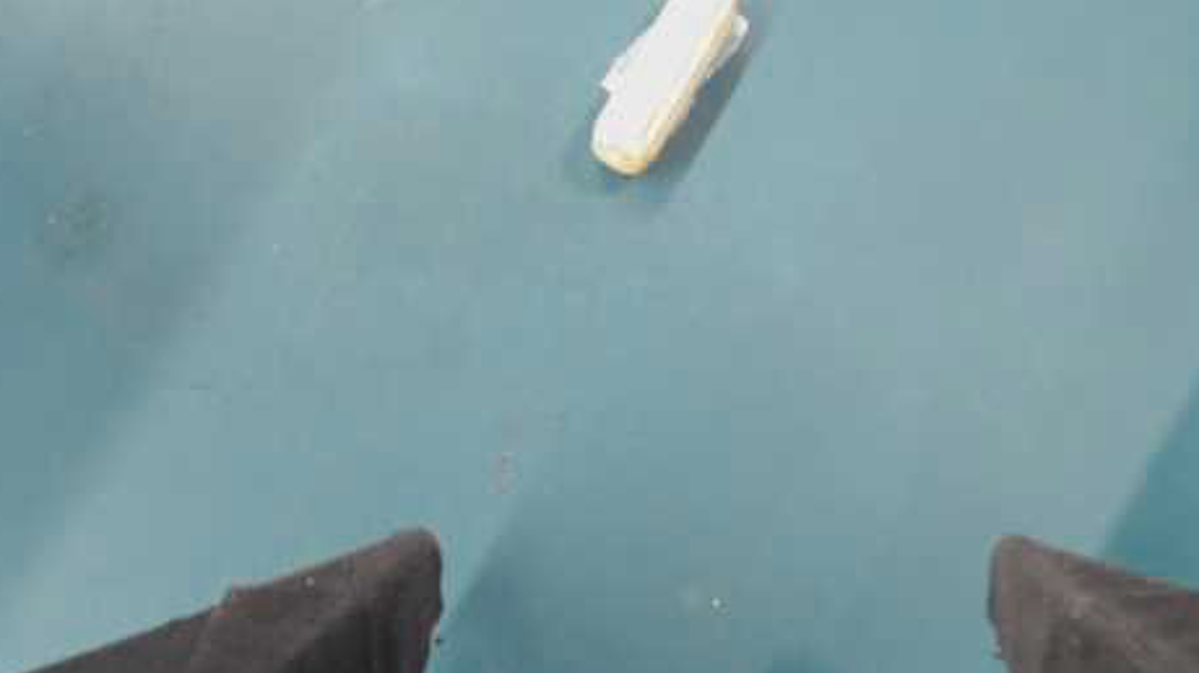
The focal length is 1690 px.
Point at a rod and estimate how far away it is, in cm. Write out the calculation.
Position in the image: (667, 68)
Edges: (624, 48), (701, 97)
Span in the image = √((701 - 624)² + (97 - 48)²) = 91 px
True span ≈ 1.0 cm
Distance = focal length · true span / span in the image = 1690 · 1.0 / 91 = 18.6 cm
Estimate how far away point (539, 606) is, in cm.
18.2
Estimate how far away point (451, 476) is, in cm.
18.3
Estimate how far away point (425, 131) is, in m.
0.190
